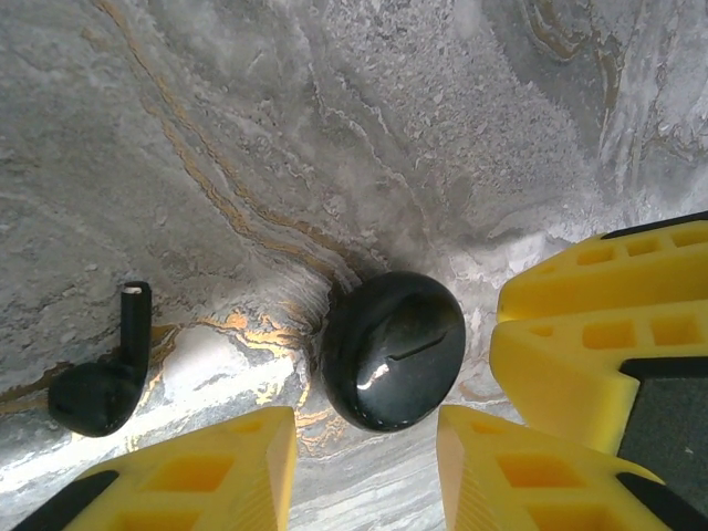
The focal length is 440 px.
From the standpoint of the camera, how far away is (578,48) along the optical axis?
6.82 inches

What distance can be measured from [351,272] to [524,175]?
87mm

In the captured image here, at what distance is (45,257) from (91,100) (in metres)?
0.03

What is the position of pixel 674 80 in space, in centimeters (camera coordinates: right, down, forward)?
(16.9, -9.7, 22.6)

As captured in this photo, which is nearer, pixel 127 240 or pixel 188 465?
pixel 188 465

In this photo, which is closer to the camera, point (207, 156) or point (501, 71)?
point (207, 156)

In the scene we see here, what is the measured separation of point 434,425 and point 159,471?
130mm

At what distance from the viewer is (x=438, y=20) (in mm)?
131

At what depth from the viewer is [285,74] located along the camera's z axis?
4.23 inches

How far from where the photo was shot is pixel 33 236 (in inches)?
3.35

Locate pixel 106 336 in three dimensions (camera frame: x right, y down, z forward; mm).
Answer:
(-55, 16, 97)

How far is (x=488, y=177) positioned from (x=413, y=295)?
0.210 feet

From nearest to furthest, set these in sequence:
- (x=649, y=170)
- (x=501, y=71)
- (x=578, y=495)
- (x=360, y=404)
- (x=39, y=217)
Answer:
(x=578, y=495) → (x=39, y=217) → (x=360, y=404) → (x=501, y=71) → (x=649, y=170)

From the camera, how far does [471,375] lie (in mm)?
181

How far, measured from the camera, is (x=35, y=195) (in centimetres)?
8.4

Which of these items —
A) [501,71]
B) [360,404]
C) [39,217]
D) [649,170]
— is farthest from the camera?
[649,170]

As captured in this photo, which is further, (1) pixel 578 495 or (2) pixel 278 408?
(2) pixel 278 408

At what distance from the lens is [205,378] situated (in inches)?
4.44

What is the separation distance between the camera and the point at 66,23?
81mm

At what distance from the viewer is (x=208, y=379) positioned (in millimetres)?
113

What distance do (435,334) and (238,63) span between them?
0.09 metres

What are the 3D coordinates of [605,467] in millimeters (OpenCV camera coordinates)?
(37, 30, 63)

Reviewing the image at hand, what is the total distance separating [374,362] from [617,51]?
0.589 ft
